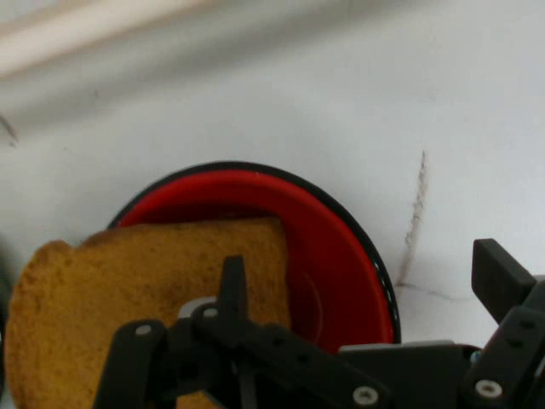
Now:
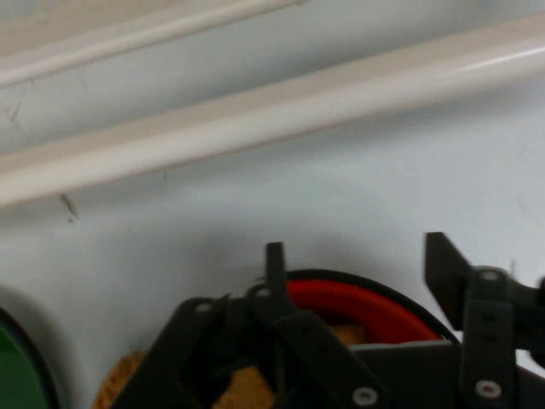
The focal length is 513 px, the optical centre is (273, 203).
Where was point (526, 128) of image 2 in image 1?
[435, 20]
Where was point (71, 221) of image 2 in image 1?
[12, 144]
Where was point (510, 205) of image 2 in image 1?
[421, 98]
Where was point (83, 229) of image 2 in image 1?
[24, 151]
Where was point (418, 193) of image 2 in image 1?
[335, 93]
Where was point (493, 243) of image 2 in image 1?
[406, 135]
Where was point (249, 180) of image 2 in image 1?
[175, 92]
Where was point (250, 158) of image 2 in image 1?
[175, 70]
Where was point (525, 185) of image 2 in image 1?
[435, 77]
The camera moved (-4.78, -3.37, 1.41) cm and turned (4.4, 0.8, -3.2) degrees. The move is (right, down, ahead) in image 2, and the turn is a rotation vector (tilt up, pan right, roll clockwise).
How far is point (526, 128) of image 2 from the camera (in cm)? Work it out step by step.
Match in image 1: (435, 20)
Lens distortion: small
Without the rotation = (435, 20) rotated by (-4.4, -0.8, 3.2) degrees = (432, 73)
Disparity in x = 432 - 526 = -94 px
Pixels from centre = 432 - 273 = 159 px
Depth = (focal length · move right - pixels from centre · move ahead) / disparity = (513 · (-4.78) - 159 · 1.41) / (-94) = (-2452.14 - 224.19) / (-94) = -2676.33 / (-94) = 28.5 cm
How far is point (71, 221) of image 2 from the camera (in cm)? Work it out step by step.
Match in image 1: (12, 144)
Lens distortion: small
Without the rotation = (12, 144) rotated by (-4.4, -0.8, 3.2) degrees = (7, 169)
Disparity in x = 7 - 71 = -64 px
Pixels from centre = 7 - 273 = -266 px
Depth = (focal length · move right - pixels from centre · move ahead) / disparity = (513 · (-4.78) - (-266) · 1.41) / (-64) = (-2452.14 - (-375.06)) / (-64) = -2077.08 / (-64) = 32.5 cm
